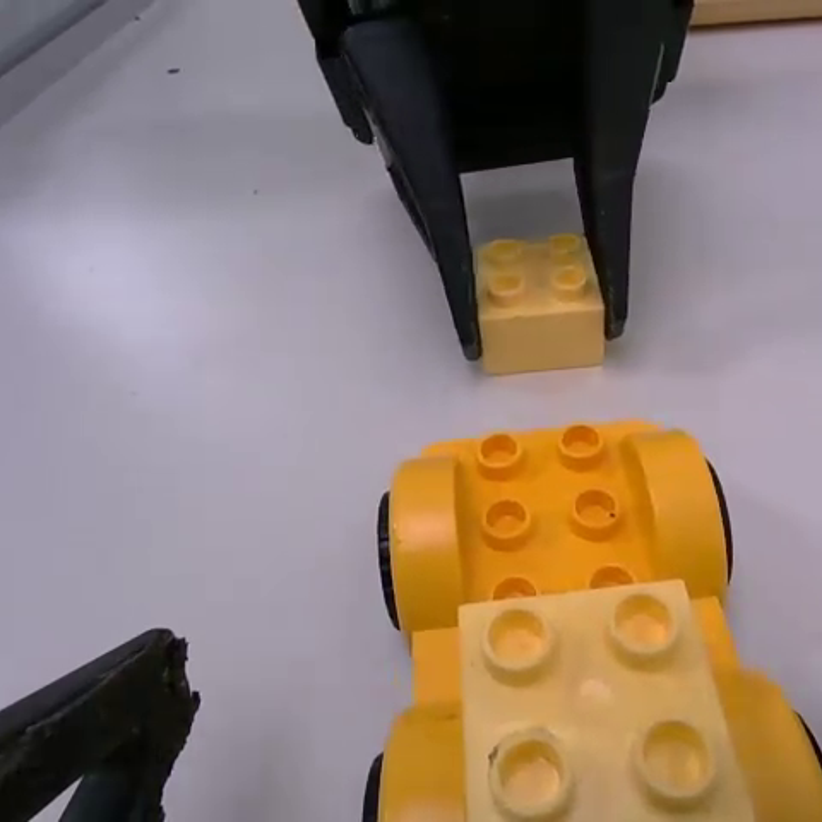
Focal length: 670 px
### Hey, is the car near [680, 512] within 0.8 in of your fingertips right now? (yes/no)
No

